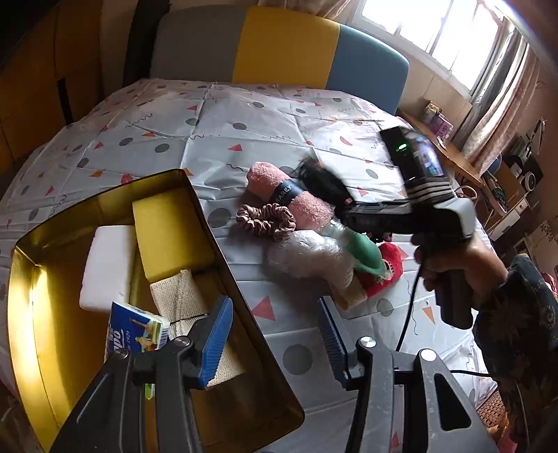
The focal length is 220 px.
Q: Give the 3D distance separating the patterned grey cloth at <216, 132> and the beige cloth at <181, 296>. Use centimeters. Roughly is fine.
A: 34
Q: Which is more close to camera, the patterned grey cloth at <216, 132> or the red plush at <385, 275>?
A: red plush
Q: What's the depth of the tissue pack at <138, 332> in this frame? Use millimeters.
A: 131
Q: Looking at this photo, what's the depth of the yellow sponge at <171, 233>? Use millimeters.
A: 195
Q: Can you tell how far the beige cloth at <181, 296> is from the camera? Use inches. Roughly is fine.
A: 7
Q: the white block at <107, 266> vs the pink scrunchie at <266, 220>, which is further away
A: pink scrunchie
